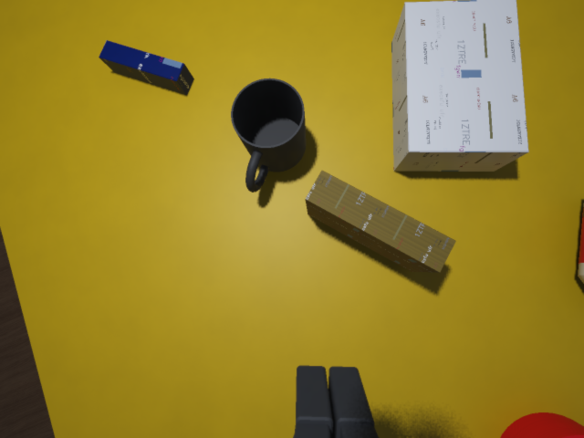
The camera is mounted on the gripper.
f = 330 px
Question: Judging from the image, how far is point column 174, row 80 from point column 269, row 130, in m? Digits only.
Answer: 0.128

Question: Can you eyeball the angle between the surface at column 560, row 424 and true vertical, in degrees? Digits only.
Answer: 0

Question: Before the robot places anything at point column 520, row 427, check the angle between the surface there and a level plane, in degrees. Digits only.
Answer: 90

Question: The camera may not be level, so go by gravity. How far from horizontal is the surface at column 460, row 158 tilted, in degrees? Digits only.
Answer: 90

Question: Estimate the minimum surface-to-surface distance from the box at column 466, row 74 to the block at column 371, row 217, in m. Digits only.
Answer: 0.064

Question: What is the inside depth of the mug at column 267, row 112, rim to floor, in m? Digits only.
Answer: 0.080

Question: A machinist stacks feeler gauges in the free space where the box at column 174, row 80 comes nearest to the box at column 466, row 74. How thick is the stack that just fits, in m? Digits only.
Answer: 0.254

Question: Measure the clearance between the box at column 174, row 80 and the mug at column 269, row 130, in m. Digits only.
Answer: 0.101

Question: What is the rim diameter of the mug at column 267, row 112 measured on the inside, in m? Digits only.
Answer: 0.070

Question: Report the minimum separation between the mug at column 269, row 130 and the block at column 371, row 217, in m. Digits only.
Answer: 0.044

